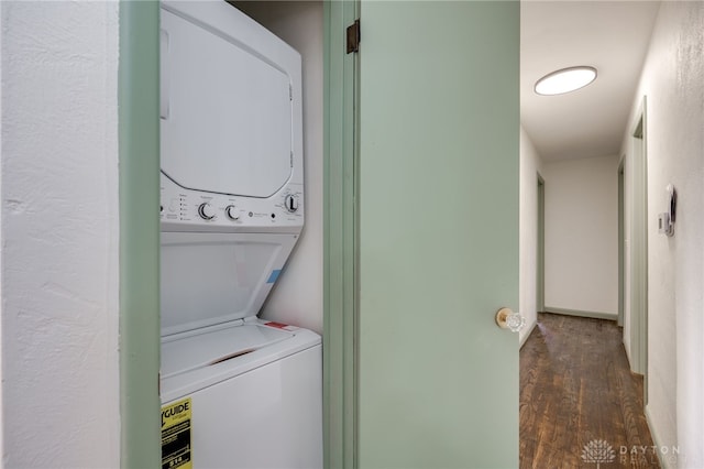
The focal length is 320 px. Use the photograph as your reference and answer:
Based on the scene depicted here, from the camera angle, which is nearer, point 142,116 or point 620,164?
point 142,116

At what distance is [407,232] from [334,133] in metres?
0.33

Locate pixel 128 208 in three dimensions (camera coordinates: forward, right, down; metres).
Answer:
(0.46, -0.32, -0.04)

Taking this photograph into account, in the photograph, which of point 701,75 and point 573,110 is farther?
point 573,110

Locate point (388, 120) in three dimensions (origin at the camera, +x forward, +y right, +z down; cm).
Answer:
(84, 10, -30)

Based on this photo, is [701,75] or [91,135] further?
[701,75]

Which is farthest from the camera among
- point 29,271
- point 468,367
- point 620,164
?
point 620,164

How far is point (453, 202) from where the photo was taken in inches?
38.4

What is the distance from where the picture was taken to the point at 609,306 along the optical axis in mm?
4652

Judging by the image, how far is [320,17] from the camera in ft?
3.76

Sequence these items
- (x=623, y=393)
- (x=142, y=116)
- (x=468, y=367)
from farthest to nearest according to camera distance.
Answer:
(x=623, y=393) → (x=468, y=367) → (x=142, y=116)

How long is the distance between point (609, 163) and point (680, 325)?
433 centimetres

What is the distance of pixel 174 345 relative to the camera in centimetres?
95

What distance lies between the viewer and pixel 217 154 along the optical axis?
0.90 m

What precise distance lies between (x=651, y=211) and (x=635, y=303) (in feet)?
3.92

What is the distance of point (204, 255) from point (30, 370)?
1.94ft

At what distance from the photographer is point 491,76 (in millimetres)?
1069

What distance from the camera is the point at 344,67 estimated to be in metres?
0.82

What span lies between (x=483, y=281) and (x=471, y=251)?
11 cm

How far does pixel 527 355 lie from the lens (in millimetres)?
3262

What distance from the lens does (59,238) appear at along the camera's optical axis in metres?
0.43

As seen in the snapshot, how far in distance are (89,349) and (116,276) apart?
0.10 meters

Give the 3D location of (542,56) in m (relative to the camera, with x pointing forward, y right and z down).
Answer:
(2.26, 1.33, -1.24)
